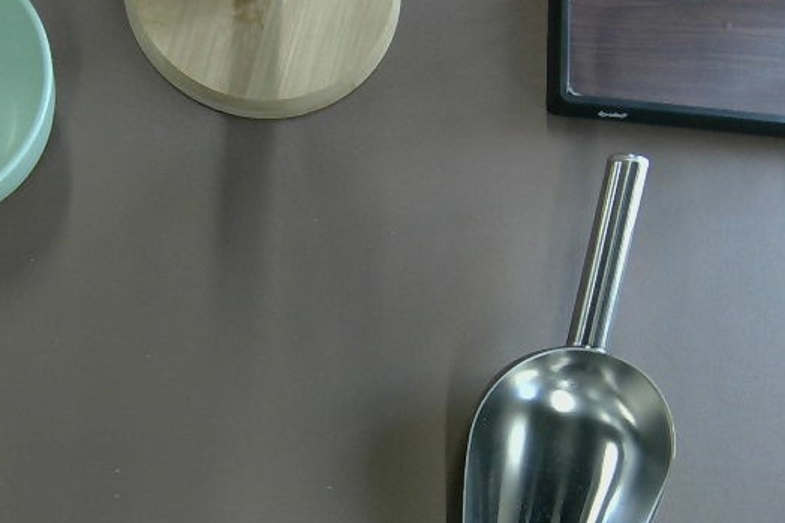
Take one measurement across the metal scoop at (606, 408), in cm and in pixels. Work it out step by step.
True span ≈ 8.3 cm
Edge pixels: (503, 374), (673, 431)
Apparent span = √((673 − 503)² + (431 − 374)²) = 179 px
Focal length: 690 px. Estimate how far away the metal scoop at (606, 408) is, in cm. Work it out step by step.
Distance from the camera = focal length × true span ÷ apparent span = 690 × 8.3 ÷ 179 = 32.0 cm
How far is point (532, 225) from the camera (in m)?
0.38
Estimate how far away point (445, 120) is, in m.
0.38
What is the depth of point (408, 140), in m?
0.38
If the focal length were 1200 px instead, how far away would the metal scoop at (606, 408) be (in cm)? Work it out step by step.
Distance from the camera = focal length × true span ÷ apparent span = 1200 × 8.3 ÷ 179 = 55.6 cm
